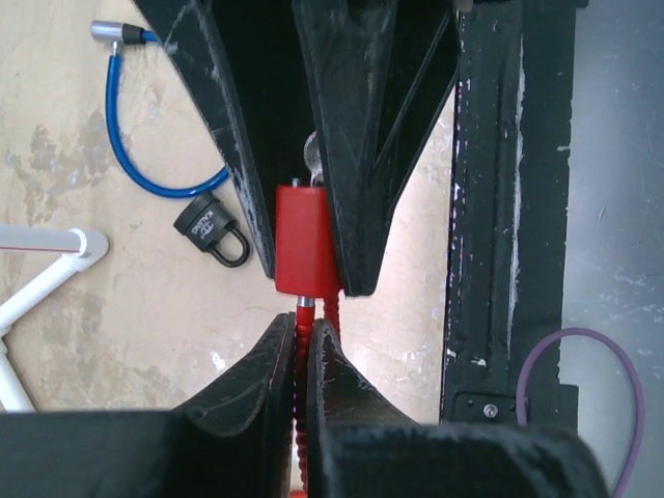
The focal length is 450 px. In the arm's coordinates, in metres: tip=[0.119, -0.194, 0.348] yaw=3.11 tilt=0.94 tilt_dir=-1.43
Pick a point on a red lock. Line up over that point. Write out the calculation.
Red lock: at (307, 274)
Spot straight below the gripper: (386, 299)
Gap right in the picture ~ 0.007 m (measured in the arm's xy plane; from this camera angle, the point appears left of the landing spot)
Gap up in the picture ~ 0.017 m
Picture right, in the arm's axes = (cos(yaw), sin(yaw)) = (cos(3.11), sin(3.11)) = (-1.000, 0.032)
Picture up, in the arm's axes = (-sin(yaw), cos(yaw)) = (-0.032, -1.000)
Move = gap right * picture right + gap up * picture up = 0.007 * (-1.000, 0.032) + 0.017 * (-0.032, -1.000) = (-0.008, -0.017) m
Target = tip + move = (0.119, -0.194) + (-0.008, -0.017) = (0.111, -0.211) m
Distance to move = sqrt((-0.008)**2 + (-0.017)**2) = 0.019 m
Lined up to begin with (within 0.02 m)? 0.019 < 0.02, so yes
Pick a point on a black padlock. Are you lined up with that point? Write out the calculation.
Black padlock: at (203, 223)
Spot straight below the gripper: (386, 299)
Gap right in the picture ~ -0.199 m
Gap up in the picture ~ 0.082 m
Picture right, in the arm's axes = (cos(yaw), sin(yaw)) = (cos(3.11), sin(3.11)) = (-1.000, 0.032)
Picture up, in the arm's axes = (-sin(yaw), cos(yaw)) = (-0.032, -1.000)
Move = gap right * picture right + gap up * picture up = -0.199 * (-1.000, 0.032) + 0.082 * (-0.032, -1.000) = (0.196, -0.088) m
Target = tip + move = (0.119, -0.194) + (0.196, -0.088) = (0.315, -0.282) m
Distance to move = sqrt(0.196**2 + (-0.088)**2) = 0.215 m
Lined up (within 0.02 m)? 0.215 >= 0.02, so no
